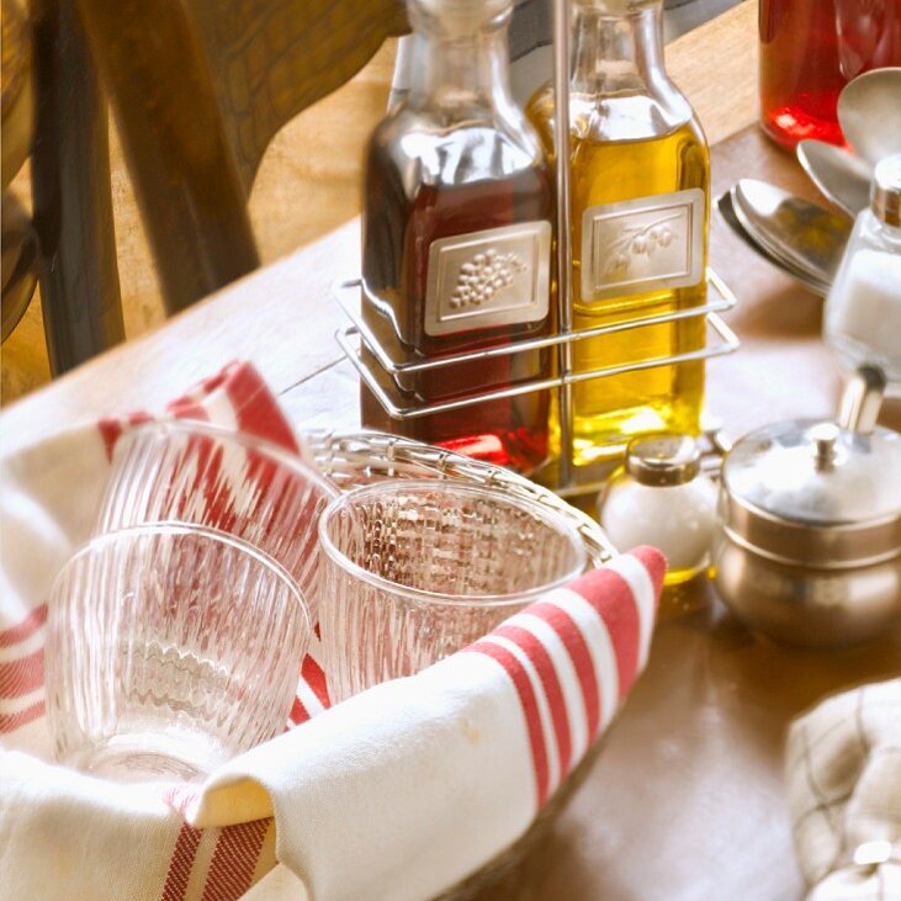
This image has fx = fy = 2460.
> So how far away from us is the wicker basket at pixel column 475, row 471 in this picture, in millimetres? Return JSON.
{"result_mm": 710}
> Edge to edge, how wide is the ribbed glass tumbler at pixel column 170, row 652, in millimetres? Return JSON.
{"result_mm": 75}
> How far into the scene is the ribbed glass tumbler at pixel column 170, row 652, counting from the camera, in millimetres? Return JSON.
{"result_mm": 658}
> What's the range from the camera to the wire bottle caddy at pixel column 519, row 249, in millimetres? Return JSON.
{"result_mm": 733}
